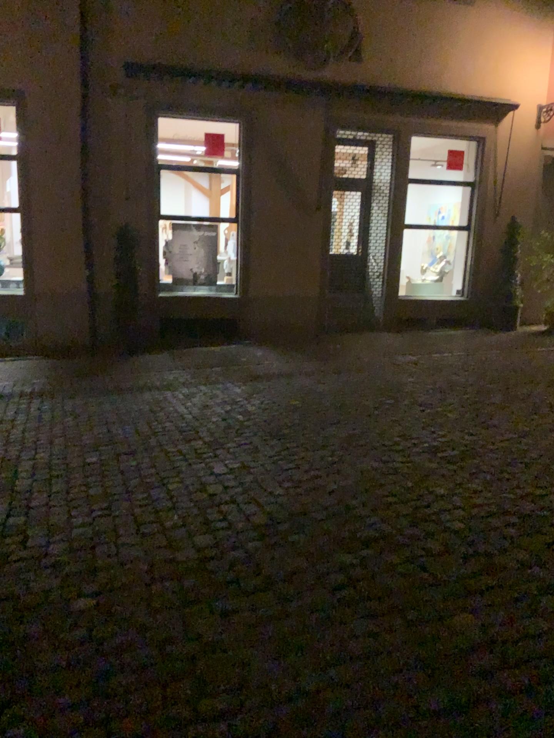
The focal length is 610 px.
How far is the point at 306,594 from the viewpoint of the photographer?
2828mm

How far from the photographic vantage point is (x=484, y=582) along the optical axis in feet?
9.48

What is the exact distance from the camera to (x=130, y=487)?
4.25 m

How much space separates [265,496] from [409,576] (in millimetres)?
1319

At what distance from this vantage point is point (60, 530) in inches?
140

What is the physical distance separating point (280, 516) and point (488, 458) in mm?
1877

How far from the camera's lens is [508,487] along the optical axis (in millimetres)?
4094

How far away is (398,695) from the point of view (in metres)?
2.17

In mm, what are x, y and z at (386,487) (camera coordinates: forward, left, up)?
(4168, -754, -861)

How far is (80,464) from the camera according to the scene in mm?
4719

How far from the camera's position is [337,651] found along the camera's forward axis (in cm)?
241

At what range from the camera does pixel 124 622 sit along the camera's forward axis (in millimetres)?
2645

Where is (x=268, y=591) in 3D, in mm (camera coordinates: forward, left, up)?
(2863, 35, -1077)

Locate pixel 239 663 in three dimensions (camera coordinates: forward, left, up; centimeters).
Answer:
(235, 14, -116)

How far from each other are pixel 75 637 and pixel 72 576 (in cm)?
53
